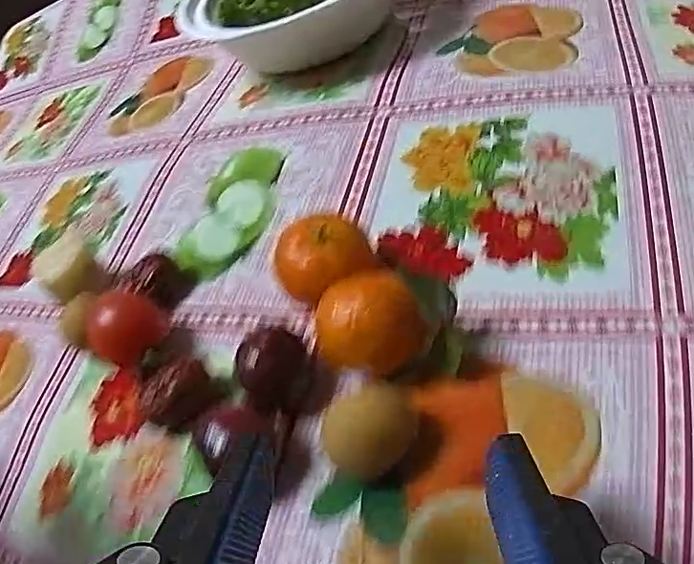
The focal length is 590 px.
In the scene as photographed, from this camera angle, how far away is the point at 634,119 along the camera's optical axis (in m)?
0.219

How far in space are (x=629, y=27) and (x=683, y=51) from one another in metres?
0.038

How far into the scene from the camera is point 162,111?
36.8cm

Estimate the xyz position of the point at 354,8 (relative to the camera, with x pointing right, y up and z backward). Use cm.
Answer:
(0.3, 14.5, -28.8)

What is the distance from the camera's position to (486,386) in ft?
0.567

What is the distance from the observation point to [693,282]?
0.550 ft

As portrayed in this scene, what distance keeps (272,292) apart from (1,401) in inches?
5.88

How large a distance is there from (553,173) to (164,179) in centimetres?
20.3

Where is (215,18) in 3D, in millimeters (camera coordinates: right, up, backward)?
(-82, 162, -331)

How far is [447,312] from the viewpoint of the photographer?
0.178 meters

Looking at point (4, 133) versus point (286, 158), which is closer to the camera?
point (286, 158)

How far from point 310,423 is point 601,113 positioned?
174mm

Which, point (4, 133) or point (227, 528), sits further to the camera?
point (4, 133)

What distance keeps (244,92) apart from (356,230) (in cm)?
19.0

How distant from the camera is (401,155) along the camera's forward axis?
256 mm

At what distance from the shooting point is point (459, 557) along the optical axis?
142mm

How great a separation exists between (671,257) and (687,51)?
0.136 metres

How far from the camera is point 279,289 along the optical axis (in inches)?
9.03

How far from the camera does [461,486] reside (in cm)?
15.5

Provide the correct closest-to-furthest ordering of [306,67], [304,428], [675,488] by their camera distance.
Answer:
[675,488]
[304,428]
[306,67]

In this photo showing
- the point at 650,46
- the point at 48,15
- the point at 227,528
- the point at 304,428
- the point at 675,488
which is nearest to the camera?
the point at 227,528

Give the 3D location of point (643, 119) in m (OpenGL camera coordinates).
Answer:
(0.124, 0.069, -0.218)

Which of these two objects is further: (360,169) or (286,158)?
(286,158)
